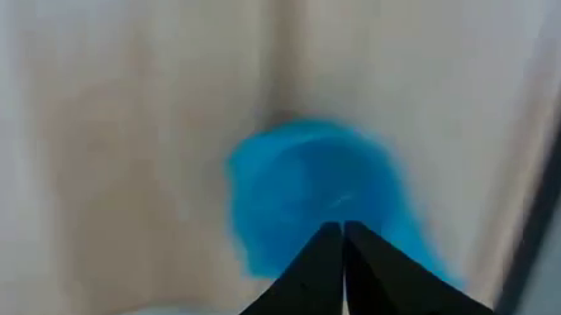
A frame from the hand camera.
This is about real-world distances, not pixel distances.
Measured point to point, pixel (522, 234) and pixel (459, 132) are 8.3 centimeters apart.
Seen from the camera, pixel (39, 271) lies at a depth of 19.2 centimeters.
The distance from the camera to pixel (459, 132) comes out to 19.2 centimeters.
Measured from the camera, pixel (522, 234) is 22.4 centimeters away.
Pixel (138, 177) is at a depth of 18.0 centimeters.
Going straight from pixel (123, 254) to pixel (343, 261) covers 14.5 centimeters.
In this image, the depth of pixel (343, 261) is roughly 8.0 centimeters.
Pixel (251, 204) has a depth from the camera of 16.7 centimeters.
